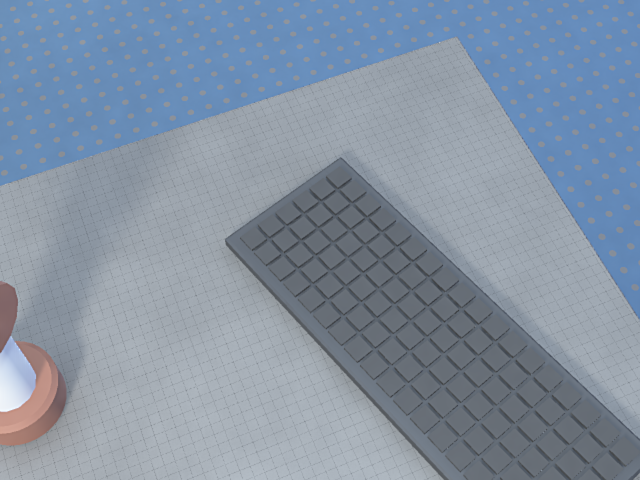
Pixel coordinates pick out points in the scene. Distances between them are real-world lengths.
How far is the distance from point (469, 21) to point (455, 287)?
1.287 m

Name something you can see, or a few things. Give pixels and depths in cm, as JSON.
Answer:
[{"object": "keyboard", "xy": [427, 340], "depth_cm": 75.6}]

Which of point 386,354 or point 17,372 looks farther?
point 386,354

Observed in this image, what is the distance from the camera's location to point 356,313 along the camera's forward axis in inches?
30.27

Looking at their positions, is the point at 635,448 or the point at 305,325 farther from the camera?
the point at 305,325

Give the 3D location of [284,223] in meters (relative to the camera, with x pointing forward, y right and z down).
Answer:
(0.816, -0.030, -0.014)

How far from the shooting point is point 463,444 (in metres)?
0.713

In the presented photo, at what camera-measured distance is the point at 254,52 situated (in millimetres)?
1924

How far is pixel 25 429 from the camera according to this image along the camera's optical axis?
712mm

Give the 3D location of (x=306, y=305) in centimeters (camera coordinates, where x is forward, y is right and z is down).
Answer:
(77.3, -1.1, 5.3)

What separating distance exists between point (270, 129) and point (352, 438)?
303 millimetres

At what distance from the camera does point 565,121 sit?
1.827 meters

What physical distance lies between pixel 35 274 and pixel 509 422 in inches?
16.03

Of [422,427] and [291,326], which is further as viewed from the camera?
[291,326]

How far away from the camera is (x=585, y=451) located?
2.327 feet

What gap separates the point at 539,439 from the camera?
2.353ft

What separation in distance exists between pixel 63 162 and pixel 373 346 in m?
1.182

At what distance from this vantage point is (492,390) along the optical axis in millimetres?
734
